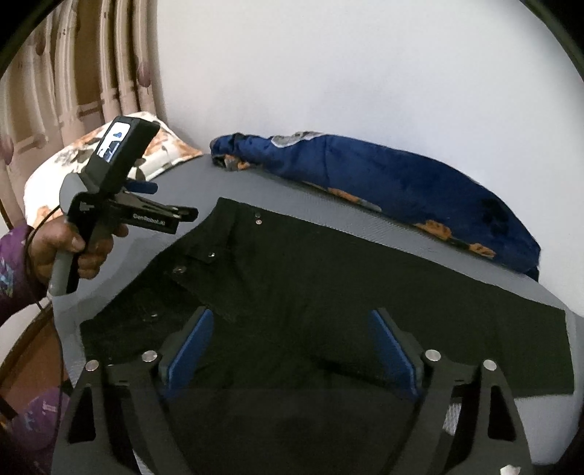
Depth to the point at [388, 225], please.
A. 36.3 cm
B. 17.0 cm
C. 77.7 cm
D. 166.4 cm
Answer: A
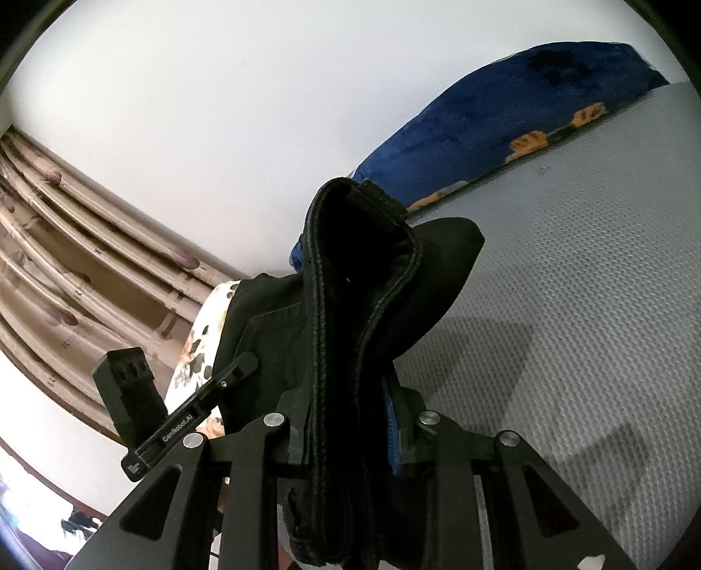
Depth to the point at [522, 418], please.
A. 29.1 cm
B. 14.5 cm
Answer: B
